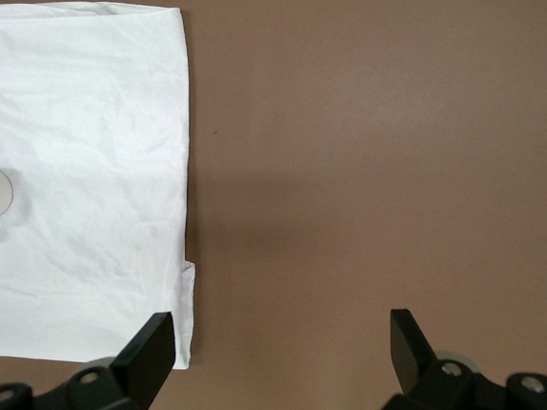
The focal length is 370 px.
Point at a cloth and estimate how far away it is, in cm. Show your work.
Location: (96, 95)
Opposite edges: (11, 185), (186, 185)
Apparent size = 186 - 11 = 175 px
Actual size ~ 29.9 cm
Depth = focal length * actual size / apparent size = 370 * 29.9 / 175 = 63.2 cm
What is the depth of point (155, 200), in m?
0.594
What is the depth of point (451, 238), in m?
0.593
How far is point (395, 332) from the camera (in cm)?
14.0
